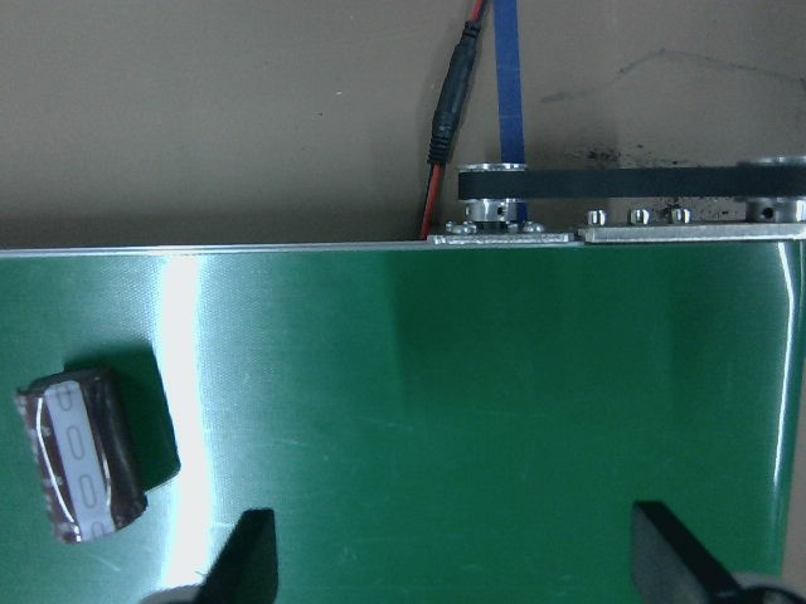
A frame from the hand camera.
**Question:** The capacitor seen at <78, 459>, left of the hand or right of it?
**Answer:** Left, judging by the image.

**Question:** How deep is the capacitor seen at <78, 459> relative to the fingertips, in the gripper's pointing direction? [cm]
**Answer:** Close to 4.1 centimetres.

